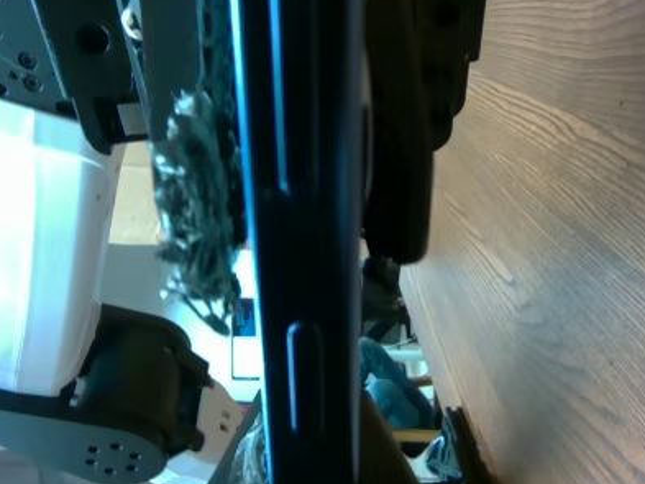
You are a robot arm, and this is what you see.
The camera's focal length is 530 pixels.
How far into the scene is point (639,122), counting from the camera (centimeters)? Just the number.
32.0
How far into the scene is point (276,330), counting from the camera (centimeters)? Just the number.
5.7
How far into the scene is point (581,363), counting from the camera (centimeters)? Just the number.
37.5
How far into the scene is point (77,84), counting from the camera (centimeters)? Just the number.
13.7
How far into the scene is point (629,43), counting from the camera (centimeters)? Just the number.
33.1
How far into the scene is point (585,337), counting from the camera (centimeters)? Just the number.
37.3
